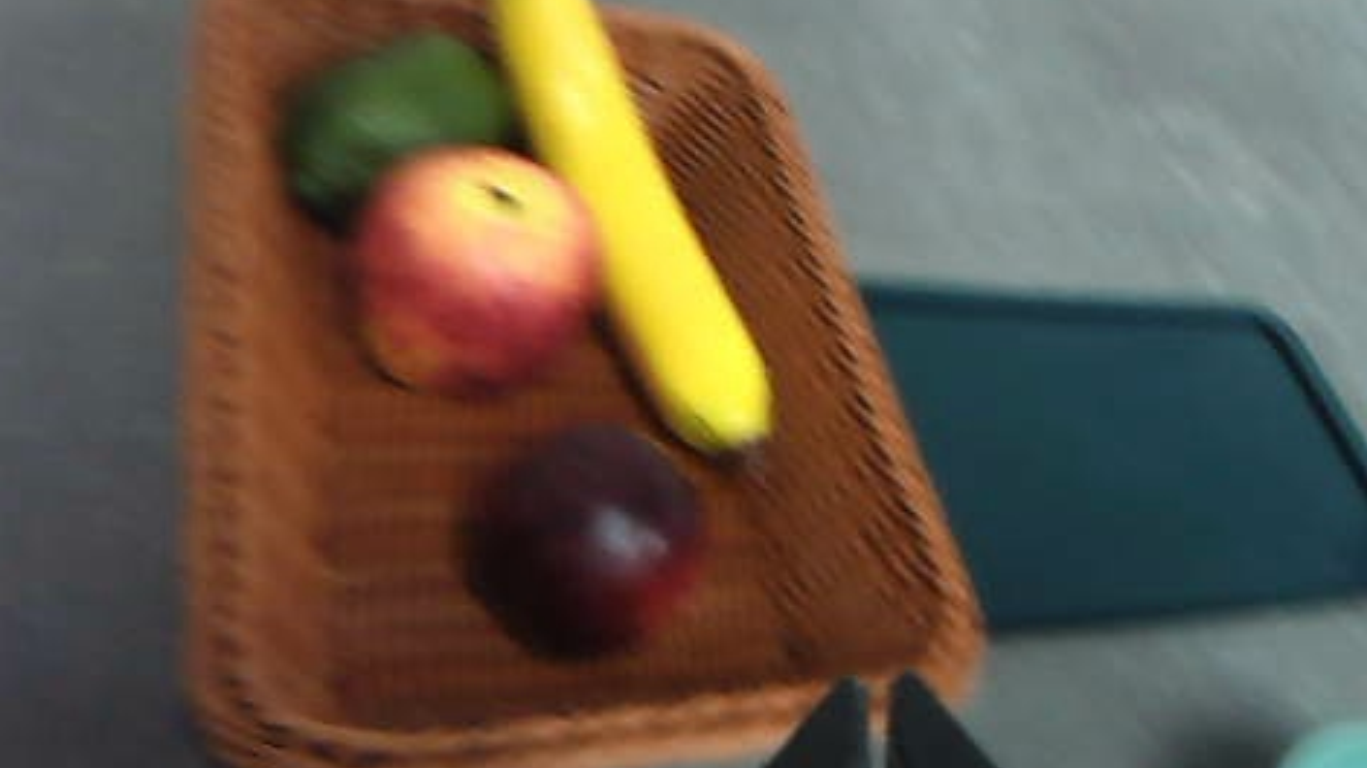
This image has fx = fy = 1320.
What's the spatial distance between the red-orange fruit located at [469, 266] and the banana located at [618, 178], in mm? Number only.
80

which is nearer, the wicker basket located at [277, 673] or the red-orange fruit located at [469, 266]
wicker basket

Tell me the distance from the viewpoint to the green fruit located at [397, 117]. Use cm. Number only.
40.9

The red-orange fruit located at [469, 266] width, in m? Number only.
0.067

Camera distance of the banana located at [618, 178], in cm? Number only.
43.3

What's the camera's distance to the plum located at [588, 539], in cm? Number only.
33.7

